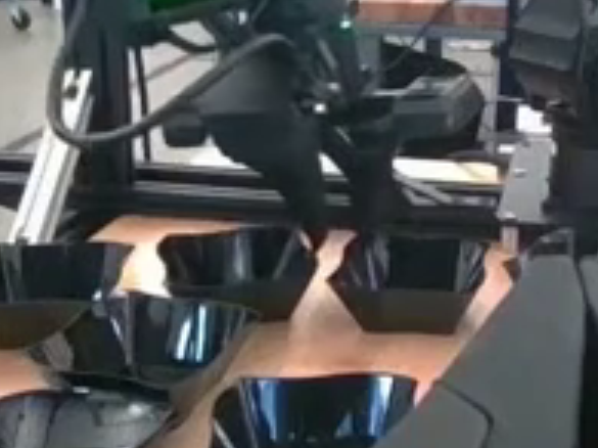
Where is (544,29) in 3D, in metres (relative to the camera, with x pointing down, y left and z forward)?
(-0.132, -0.167, 0.647)

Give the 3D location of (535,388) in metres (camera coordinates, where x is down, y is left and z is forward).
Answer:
(0.012, -0.018, 0.073)

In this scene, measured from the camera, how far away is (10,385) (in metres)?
0.503

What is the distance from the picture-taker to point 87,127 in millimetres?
693

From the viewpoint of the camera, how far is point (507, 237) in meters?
0.645

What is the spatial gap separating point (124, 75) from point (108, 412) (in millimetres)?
331

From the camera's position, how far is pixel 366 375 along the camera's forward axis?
1.459ft

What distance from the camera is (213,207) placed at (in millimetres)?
714

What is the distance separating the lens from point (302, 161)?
552 mm

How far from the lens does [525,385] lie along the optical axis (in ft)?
0.240

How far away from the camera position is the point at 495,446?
0.064 m

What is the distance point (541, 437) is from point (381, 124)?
0.508 meters

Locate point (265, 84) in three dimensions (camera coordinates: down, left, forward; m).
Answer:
(-0.075, 0.016, 0.537)

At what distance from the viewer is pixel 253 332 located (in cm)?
55.6

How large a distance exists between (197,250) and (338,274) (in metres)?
0.086
